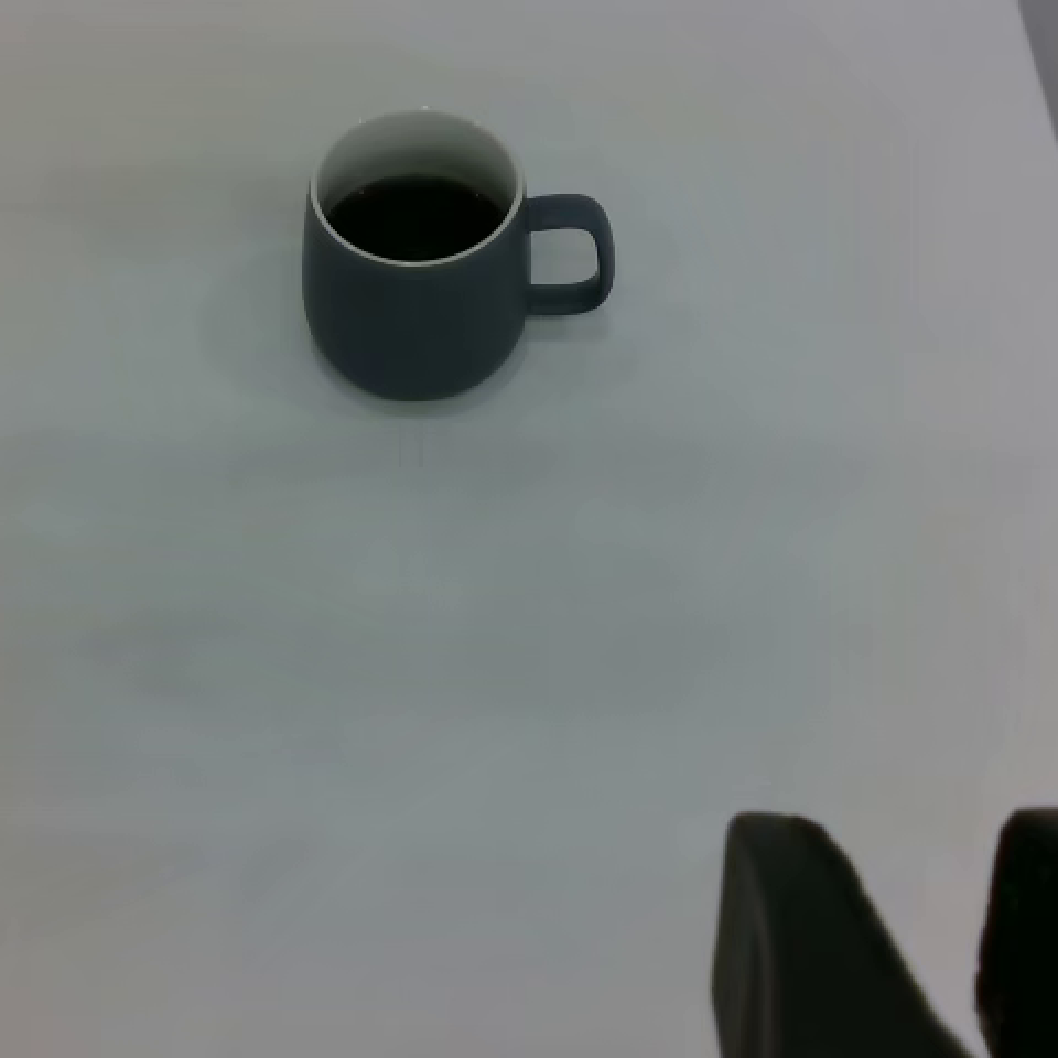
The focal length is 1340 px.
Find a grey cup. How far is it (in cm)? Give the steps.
Pixel: (404, 307)
Endpoints: (360, 123), (508, 353)
Span in pixels = √((508 - 360)² + (353 - 123)²) = 274 px
Real span ≈ 11.0 cm
Distance = focal length × real span / span in pixels = 1340 × 11.0 / 274 = 53.8 cm
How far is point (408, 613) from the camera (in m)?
0.513
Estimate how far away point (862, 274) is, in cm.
59.7
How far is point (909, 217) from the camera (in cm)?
61.3
